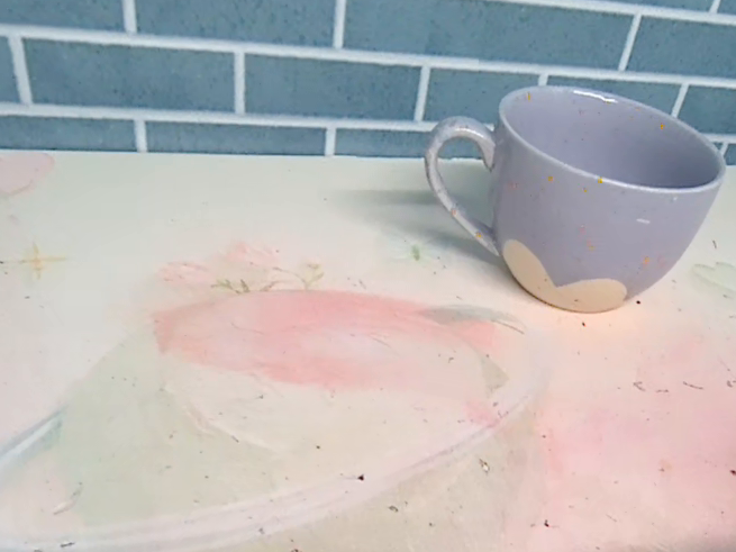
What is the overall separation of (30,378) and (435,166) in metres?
0.221

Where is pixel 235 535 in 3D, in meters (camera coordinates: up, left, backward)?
(-0.086, 0.047, -0.260)

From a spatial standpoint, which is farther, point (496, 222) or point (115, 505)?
point (496, 222)

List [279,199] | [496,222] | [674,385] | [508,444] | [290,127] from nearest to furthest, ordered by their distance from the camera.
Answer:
[508,444]
[674,385]
[496,222]
[279,199]
[290,127]

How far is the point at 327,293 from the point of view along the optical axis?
1.289ft

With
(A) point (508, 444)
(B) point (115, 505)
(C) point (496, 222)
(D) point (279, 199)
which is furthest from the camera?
(D) point (279, 199)

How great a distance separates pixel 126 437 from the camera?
0.295 metres

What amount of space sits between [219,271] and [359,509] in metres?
0.164

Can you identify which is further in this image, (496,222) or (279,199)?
(279,199)

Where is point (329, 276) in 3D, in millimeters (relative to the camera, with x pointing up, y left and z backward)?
(-3, 19, -410)

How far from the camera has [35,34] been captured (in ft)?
1.634

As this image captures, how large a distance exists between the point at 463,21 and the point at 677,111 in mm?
206

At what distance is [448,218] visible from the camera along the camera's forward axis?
0.477 m

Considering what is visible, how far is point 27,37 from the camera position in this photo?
1.631ft

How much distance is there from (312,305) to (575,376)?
13.3 centimetres

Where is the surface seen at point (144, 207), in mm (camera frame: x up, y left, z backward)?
(30, 120, -446)

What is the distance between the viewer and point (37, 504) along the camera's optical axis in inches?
10.40

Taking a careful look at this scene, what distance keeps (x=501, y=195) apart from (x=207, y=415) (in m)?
0.188

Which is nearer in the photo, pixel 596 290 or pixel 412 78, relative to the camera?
pixel 596 290

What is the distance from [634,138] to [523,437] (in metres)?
0.211

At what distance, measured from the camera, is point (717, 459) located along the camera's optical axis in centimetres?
32.3

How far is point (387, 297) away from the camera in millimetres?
397

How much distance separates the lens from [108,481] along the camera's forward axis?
275 millimetres
